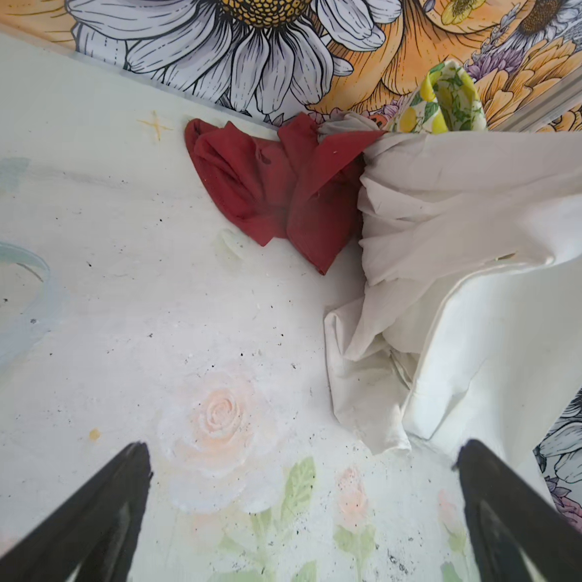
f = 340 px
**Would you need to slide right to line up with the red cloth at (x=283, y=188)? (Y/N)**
N

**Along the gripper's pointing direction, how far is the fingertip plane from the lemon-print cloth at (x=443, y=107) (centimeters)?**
28.3cm

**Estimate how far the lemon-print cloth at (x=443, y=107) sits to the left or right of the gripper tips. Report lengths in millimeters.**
133mm to the right

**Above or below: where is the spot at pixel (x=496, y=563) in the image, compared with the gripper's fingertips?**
below

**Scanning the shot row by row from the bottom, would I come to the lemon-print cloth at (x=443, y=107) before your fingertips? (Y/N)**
N

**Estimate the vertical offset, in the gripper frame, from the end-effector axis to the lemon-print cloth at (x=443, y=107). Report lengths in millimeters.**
74mm up

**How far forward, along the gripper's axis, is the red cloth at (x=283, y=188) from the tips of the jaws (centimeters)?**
30.5cm

